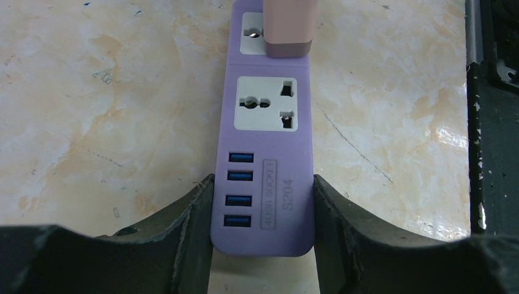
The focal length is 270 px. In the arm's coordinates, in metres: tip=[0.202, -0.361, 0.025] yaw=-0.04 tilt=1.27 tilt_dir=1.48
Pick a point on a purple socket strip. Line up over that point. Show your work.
Purple socket strip: pixel (269, 220)
Where the gripper would land: (263, 181)
Offset right in the image ≈ 0.000 m
Offset up in the image ≈ -0.024 m
Image right, in the arm's axes = (cos(yaw), sin(yaw)) = (cos(-0.04), sin(-0.04)) = (0.999, -0.040)
Image up, in the arm's axes = (-sin(yaw), cos(yaw)) = (0.040, 0.999)
Move = offset right * image right + offset up * image up = 0.000 * (0.999, -0.040) + (-0.024) * (0.040, 0.999) = (-0.001, -0.024) m
Target = tip + move = (0.202, -0.361) + (-0.001, -0.024) = (0.201, -0.385) m
Length of the move = sqrt((-0.001)^2 + (-0.024)^2) = 0.024 m
Lined up before moving (within 0.02 m)? 0.024 >= 0.02, so no
